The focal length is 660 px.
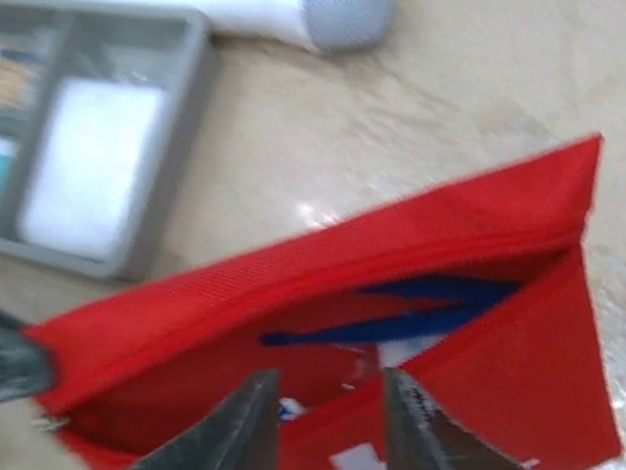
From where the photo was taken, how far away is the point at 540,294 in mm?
178

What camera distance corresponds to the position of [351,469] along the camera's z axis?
196 millimetres

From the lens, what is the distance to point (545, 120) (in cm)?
30.1

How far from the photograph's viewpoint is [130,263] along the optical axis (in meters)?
0.318

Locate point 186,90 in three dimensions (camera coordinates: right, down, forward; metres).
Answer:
(-0.062, -0.070, 0.332)

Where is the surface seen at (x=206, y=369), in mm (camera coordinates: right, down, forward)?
(-35, 45, 214)

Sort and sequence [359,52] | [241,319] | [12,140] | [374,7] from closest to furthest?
[241,319] < [374,7] < [359,52] < [12,140]

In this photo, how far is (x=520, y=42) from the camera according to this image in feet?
1.039

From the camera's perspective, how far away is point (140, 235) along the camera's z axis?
320 mm

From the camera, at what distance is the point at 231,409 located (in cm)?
11.3

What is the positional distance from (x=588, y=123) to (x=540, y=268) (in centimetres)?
13.3

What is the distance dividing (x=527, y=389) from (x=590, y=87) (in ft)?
0.544

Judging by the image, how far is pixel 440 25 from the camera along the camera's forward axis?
0.333 m

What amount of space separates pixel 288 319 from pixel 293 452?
4.5cm

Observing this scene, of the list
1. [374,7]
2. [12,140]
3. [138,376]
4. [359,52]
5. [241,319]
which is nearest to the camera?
[241,319]

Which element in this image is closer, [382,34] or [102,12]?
[382,34]

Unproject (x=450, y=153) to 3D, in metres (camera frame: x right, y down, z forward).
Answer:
(0.065, -0.038, 0.310)

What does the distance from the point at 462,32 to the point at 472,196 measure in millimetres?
170

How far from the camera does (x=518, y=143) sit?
11.84 inches

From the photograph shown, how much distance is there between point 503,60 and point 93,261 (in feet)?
0.715

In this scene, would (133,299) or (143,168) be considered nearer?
(133,299)

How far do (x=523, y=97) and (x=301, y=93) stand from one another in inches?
4.37

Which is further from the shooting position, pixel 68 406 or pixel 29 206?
pixel 29 206
